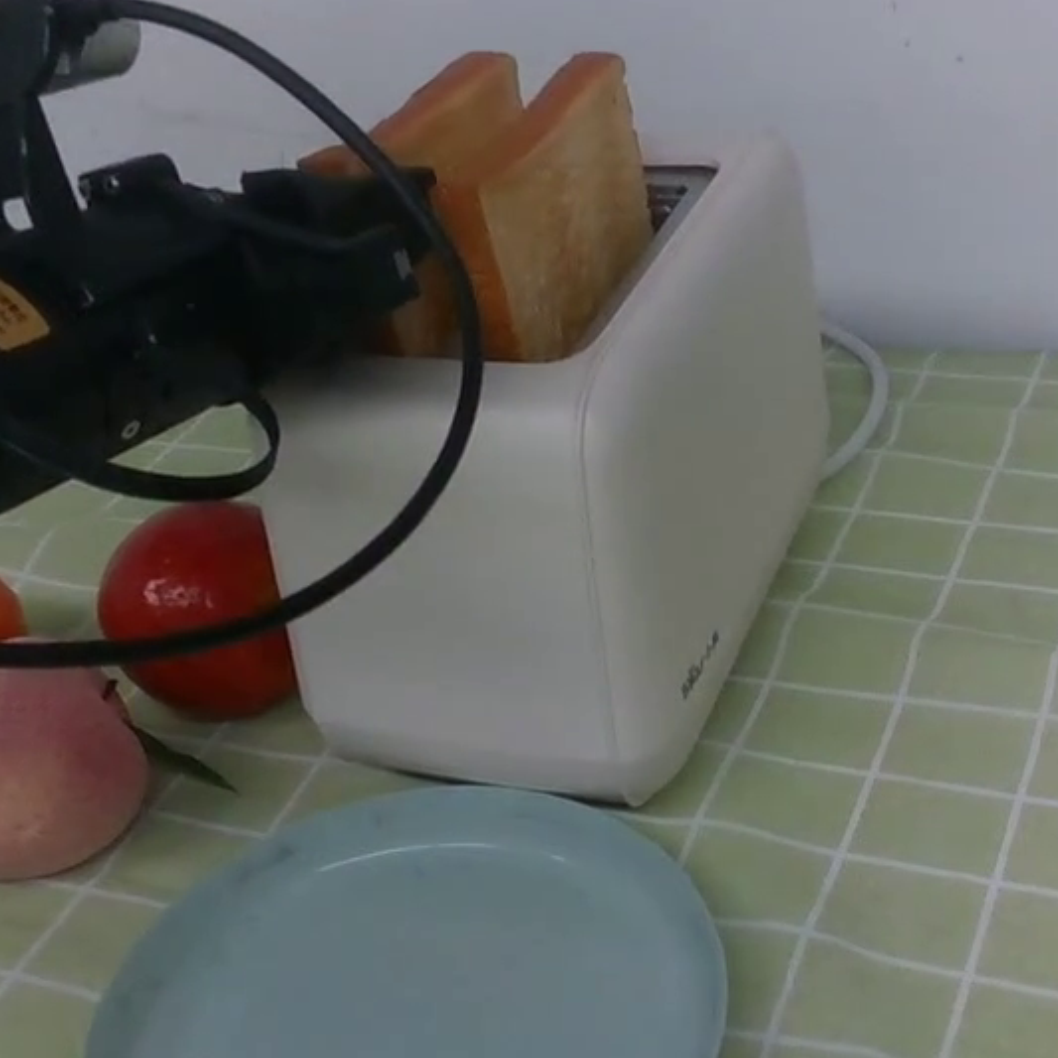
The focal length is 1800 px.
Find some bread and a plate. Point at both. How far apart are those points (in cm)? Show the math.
Bread: pixel (461, 108), depth ≈ 56.1 cm
Plate: pixel (407, 1035), depth ≈ 53.1 cm
Gap across the image ≈ 28.2 cm
Depth gap = 56.1 − 53.1 = 3.0 cm
Straight-line distance = √(gap across the image² + depth gap²) = √(28.2² + 3.0²) = 28.4 cm
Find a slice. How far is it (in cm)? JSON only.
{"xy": [548, 197], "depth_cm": 54.0}
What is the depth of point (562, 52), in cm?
84.8
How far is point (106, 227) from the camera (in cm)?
46.1
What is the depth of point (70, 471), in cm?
44.5
